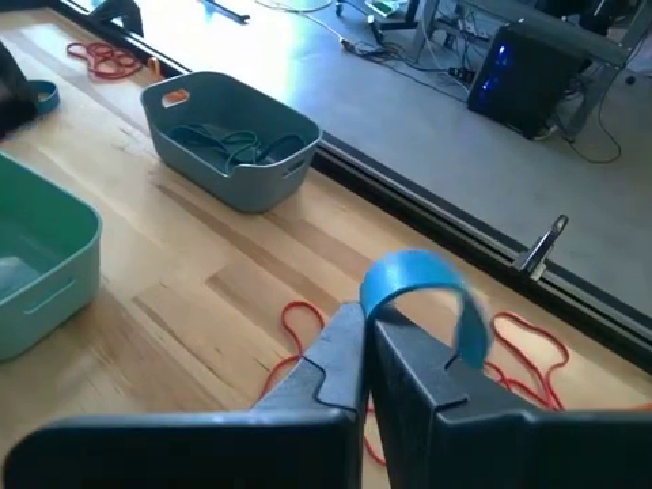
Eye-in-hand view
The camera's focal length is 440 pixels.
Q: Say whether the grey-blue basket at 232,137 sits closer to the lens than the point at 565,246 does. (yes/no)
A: yes
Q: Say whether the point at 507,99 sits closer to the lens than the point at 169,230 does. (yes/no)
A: no
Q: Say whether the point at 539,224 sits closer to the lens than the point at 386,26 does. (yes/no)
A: yes
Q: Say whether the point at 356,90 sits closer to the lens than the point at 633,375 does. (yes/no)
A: no
